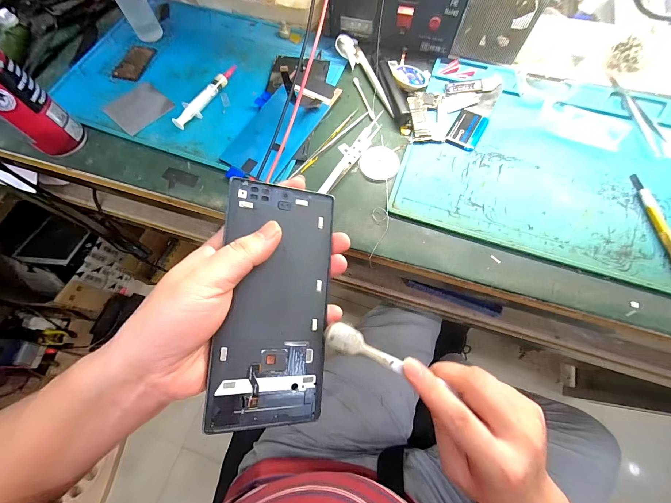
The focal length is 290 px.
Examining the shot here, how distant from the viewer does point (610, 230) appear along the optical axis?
11.13 inches

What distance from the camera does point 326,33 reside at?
1.291 ft

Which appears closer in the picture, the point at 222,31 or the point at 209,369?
the point at 209,369

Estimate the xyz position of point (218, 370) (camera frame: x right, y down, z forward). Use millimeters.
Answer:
(-74, 75, 181)

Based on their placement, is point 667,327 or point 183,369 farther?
point 667,327

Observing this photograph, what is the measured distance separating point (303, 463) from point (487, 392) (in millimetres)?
281

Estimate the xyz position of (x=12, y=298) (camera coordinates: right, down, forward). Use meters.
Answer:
(-1.152, 0.168, 1.019)

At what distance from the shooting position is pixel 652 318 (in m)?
0.251

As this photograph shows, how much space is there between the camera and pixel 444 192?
30.7 cm

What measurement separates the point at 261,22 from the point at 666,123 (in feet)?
1.719

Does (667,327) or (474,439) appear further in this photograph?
(667,327)

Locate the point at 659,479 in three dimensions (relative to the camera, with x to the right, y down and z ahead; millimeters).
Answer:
(1084, 760, 953)

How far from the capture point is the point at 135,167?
32.9 centimetres

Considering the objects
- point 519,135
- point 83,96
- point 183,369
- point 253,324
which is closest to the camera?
point 183,369

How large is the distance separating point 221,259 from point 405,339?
0.392m

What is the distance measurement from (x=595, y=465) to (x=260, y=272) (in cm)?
60.1

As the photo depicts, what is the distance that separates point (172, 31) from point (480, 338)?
1.137 metres

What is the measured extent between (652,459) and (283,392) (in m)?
1.446

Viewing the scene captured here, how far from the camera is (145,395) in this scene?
170 mm

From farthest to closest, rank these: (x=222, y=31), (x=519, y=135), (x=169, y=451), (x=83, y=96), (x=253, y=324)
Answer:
(x=169, y=451) > (x=222, y=31) > (x=83, y=96) > (x=519, y=135) > (x=253, y=324)

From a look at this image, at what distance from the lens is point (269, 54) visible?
0.389 meters

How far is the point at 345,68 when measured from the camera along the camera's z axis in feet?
1.238

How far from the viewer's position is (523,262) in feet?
0.900
